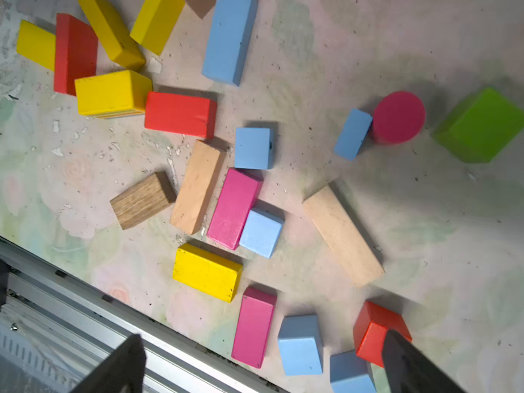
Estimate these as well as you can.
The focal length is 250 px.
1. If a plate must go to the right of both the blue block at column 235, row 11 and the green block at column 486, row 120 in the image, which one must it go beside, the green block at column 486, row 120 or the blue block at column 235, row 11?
The green block
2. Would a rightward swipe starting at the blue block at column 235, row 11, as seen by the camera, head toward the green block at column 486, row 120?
Yes
